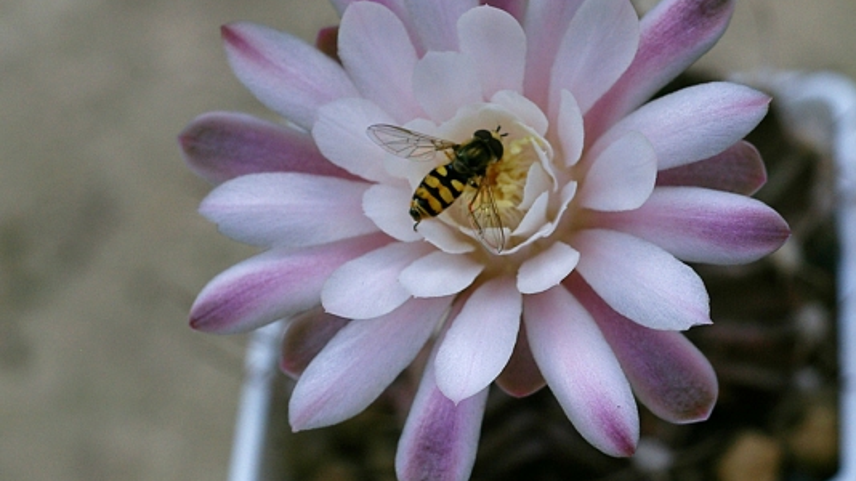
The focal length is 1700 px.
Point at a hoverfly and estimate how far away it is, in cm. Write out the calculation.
Position in the image: (451, 175)
Endpoints: (371, 125), (504, 226)
Span in pixels = sqrt((504 - 371)**2 + (226 - 125)**2) = 167 px
True span ~ 1.3 cm
Depth = focal length * true span / span in pixels = 1700 * 1.3 / 167 = 13.2 cm
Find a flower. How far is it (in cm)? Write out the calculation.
Position in the image: (547, 183)
Endpoints: (201, 294), (768, 101)
Span in pixels = sqrt((768 - 201)**2 + (294 - 101)**2) = 599 px
True span ~ 4.6 cm
Depth = focal length * true span / span in pixels = 1700 * 4.6 / 599 = 13.1 cm
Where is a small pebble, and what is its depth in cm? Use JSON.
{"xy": [751, 462], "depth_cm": 17.3}
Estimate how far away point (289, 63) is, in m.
0.133
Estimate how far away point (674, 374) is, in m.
0.128
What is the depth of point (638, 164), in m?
0.123
